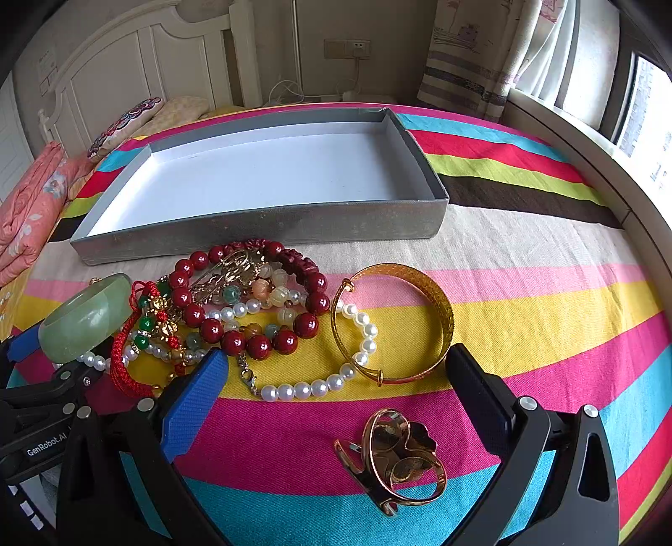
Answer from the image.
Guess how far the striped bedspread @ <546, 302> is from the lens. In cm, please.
~13 centimetres.
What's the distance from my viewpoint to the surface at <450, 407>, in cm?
~10 centimetres.
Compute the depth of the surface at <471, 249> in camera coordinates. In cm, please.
~15 centimetres.
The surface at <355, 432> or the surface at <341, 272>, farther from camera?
The surface at <341, 272>.
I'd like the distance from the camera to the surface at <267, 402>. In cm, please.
~10 centimetres.
